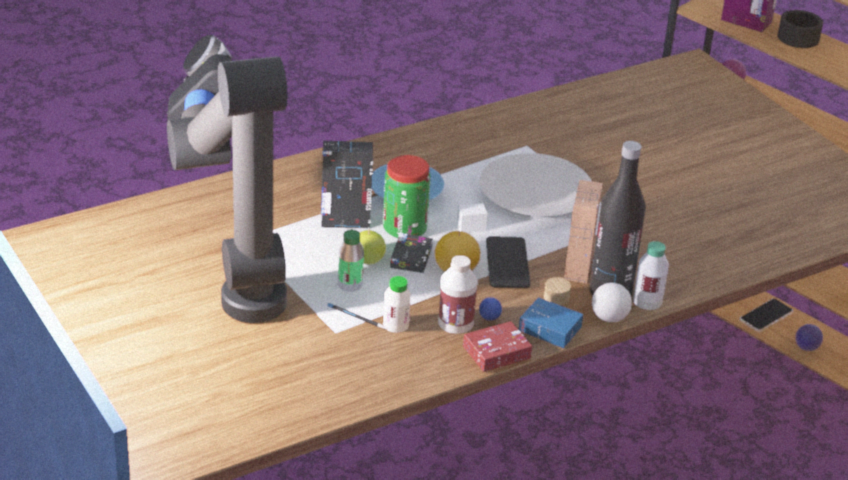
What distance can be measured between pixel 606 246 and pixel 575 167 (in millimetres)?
415

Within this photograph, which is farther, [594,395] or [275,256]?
[594,395]

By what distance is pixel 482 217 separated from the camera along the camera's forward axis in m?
3.021

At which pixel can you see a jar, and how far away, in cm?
(406, 196), 294.4 cm

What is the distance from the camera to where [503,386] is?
3.918 m

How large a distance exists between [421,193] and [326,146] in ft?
0.617

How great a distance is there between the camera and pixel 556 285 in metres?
2.869

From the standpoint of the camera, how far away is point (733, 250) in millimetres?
3033

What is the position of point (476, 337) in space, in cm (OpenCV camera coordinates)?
(8.7, 16.1, 274.2)

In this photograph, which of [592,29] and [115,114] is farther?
[592,29]

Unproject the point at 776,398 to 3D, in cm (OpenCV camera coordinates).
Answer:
(83.7, 37.6, 393.4)

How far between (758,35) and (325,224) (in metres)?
1.311

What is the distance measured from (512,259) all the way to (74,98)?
2.307 m

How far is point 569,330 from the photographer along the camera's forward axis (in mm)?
2768

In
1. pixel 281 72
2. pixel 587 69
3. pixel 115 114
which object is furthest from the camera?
pixel 587 69

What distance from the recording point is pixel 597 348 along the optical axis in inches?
110.78

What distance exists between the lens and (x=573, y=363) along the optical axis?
13.128ft

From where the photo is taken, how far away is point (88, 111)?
190.14 inches

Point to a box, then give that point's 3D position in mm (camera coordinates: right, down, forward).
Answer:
(411,253), at (-22, 24, 2935)
